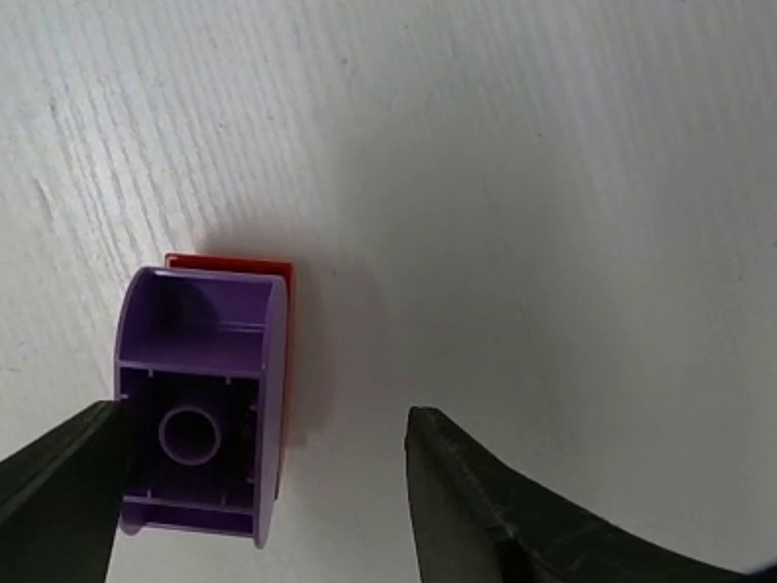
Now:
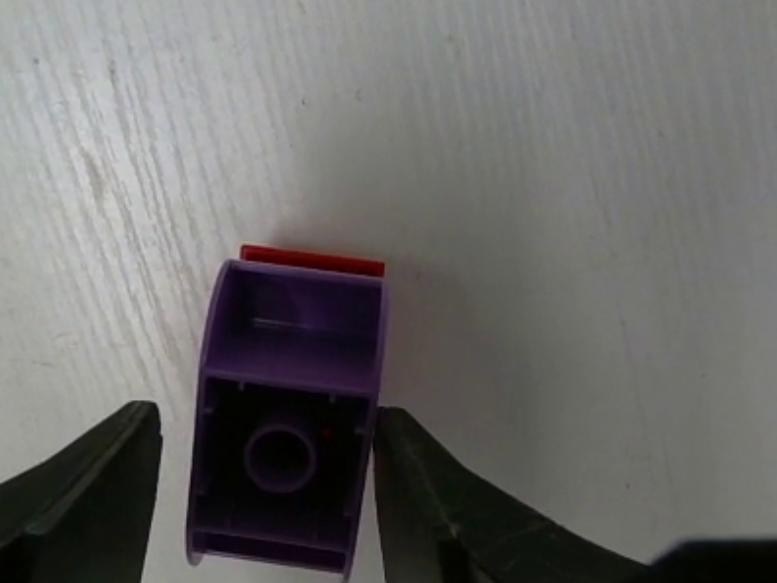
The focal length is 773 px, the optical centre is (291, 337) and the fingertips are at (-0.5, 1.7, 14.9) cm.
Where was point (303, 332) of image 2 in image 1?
[204, 325]
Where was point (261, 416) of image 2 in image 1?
[171, 399]
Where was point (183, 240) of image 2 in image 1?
[124, 252]
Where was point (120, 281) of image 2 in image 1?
[72, 292]
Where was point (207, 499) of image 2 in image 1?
[131, 474]
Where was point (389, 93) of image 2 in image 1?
[295, 112]
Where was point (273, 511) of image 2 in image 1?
[188, 481]
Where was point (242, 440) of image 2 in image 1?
[156, 421]
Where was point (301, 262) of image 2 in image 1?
[211, 265]
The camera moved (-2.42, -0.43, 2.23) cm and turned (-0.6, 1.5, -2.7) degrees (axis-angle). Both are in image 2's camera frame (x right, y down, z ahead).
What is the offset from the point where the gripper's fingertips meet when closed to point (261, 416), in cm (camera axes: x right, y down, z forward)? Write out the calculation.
In image 1: (171, 399)
Lens distortion: small
With the camera's turn undone = (171, 399) rotated by (0.6, -1.5, 2.7) degrees = (148, 385)
Parallax in x = 148 - 261 = -113 px
Pixels from centre = 148 - 291 = -143 px
Depth = (focal length * move right - pixels from centre * move ahead) / parallax = (773 * (-2.42) - (-143) * 2.23) / (-113) = (-1870.66 - (-318.89)) / (-113) = -1551.77 / (-113) = 13.7 cm
Right of the camera = (x - centre x) * depth / focal length = (261 - 291) * 13.7 / 773 = -0.5 cm
Down from the camera = (y - centre y) * depth / focal length = (416 - 337) * 13.7 / 773 = 1.4 cm
From the fingertips = (right, down, depth) - fingertips = (-0.5, 1.4, 13.7) - (-0.5, 1.7, 14.9) = (0.0, -0.3, -1.2) cm
If I closed now, would that point be between the fingertips? maybe
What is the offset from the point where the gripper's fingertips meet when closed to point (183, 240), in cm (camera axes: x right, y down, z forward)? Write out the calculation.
In image 1: (124, 252)
Lens distortion: small
With the camera's turn undone = (124, 252) rotated by (0.6, -1.5, 2.7) degrees = (107, 235)
Parallax in x = 107 - 183 = -76 px
Pixels from centre = 107 - 291 = -184 px
Depth = (focal length * move right - pixels from centre * move ahead) / parallax = (773 * (-2.42) - (-184) * 2.23) / (-76) = (-1870.66 - (-410.32)) / (-76) = -1460.34 / (-76) = 19.2 cm
Right of the camera = (x - centre x) * depth / focal length = (183 - 291) * 19.2 / 773 = -2.7 cm
Down from the camera = (y - centre y) * depth / focal length = (240 - 337) * 19.2 / 773 = -2.4 cm
From the fingertips = (right, down, depth) - fingertips = (-2.7, -2.4, 19.2) - (-0.5, 1.7, 14.9) = (-2.2, -4.1, 4.3) cm
If I closed now, would that point be between the fingertips? no
